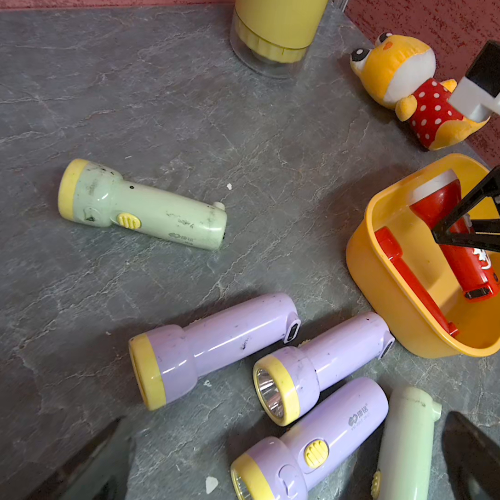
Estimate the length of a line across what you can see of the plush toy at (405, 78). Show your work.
True size ~ 18.3 cm
Edges: (377, 41), (455, 143)
Apparent size = sqrt((455 - 377)**2 + (143 - 41)**2) = 128 px
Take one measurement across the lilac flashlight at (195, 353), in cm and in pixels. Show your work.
True size ~ 11.7 cm
Edges: (136, 376), (298, 315)
Apparent size = sqrt((298 - 136)**2 + (376 - 315)**2) = 173 px
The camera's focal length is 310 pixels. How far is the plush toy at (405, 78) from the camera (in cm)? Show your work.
Depth = focal length * true size / apparent size = 310 * 18.3 / 128 = 44.3 cm
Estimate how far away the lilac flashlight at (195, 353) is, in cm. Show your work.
Depth = focal length * true size / apparent size = 310 * 11.7 / 173 = 21.0 cm
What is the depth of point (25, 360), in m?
0.20
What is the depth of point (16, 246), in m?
0.23
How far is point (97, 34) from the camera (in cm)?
35.8
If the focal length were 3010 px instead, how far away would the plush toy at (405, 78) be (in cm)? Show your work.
Depth = focal length * true size / apparent size = 3010 * 18.3 / 128 = 430.3 cm
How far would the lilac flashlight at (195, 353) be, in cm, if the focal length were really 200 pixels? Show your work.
Depth = focal length * true size / apparent size = 200 * 11.7 / 173 = 13.5 cm
